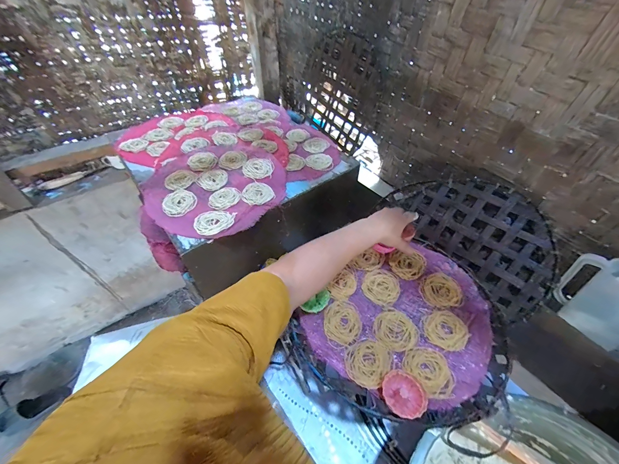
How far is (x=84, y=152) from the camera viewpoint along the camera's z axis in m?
0.93

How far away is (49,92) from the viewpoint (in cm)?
85.4

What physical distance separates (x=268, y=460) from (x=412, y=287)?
0.39 m

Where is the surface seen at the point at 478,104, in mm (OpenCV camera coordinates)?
(380, -287, 599)

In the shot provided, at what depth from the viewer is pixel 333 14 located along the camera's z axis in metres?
0.83

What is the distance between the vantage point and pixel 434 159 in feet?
2.48

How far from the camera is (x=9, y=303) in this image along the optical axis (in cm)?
100.1

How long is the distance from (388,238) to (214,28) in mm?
1076

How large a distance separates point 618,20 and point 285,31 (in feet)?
3.11

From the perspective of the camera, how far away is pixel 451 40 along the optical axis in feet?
1.93

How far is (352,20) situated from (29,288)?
144.5 cm

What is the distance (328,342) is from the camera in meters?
0.45

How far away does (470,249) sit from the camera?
0.60m

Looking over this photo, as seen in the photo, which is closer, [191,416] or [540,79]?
[191,416]

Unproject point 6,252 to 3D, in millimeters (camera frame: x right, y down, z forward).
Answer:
(-1030, 71, 904)

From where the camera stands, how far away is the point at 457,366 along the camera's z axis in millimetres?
434

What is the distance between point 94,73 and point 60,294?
2.830ft

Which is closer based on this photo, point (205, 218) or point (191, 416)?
point (191, 416)

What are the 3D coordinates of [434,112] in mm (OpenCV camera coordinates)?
(328, -314, 698)

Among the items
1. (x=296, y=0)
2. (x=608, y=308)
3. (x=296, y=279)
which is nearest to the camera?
(x=296, y=279)

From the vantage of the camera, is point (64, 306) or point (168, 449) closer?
point (168, 449)

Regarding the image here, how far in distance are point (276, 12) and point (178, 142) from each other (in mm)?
663

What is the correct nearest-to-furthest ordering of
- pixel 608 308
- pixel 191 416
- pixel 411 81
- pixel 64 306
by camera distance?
pixel 191 416
pixel 608 308
pixel 411 81
pixel 64 306
